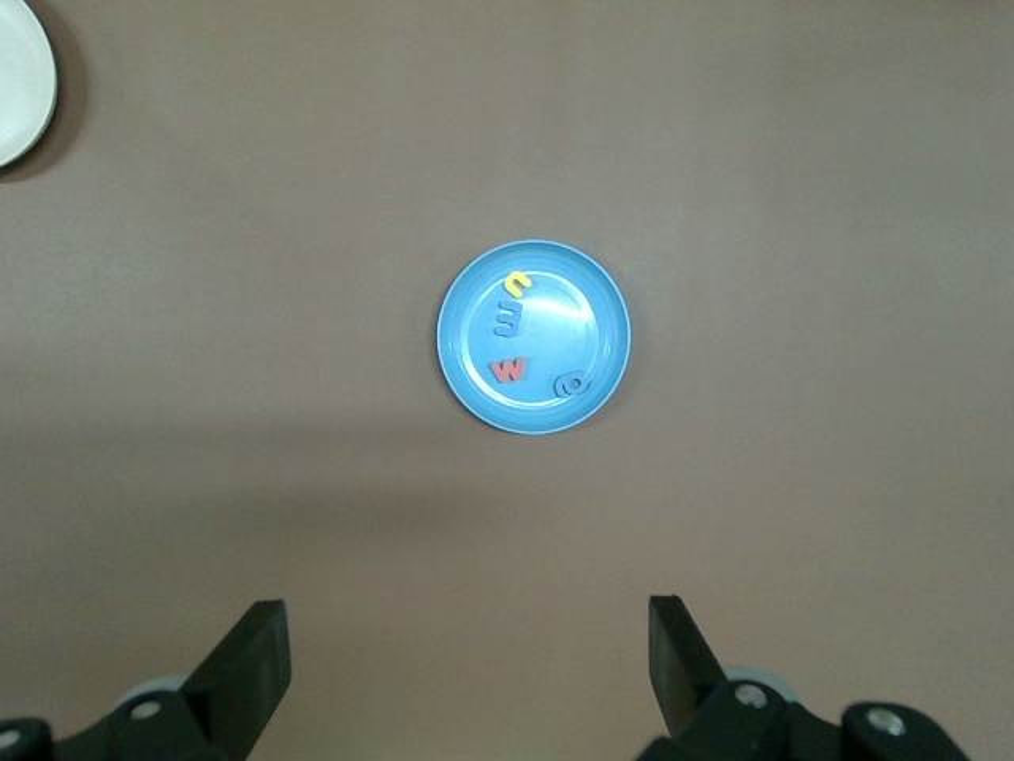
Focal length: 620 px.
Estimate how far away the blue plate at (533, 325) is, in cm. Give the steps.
True size ~ 19.6 cm
Edge pixels: (533, 240), (533, 433)
Size in the image = 433 - 240 = 193 px
Depth = focal length * true size / size in the image = 620 * 19.6 / 193 = 63.0 cm
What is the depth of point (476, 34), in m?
0.617
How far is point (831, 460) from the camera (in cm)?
66.2
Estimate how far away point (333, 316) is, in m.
0.636
